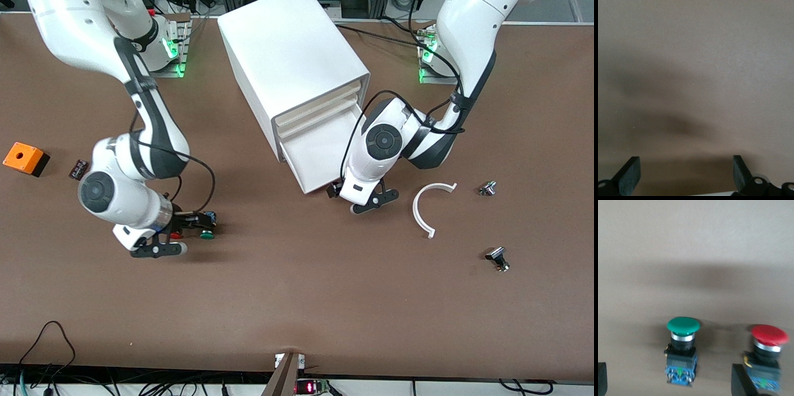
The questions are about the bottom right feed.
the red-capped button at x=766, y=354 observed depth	0.24 m.
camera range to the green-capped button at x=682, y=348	0.25 m.
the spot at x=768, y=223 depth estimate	0.24 m.
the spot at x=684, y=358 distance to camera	0.25 m.
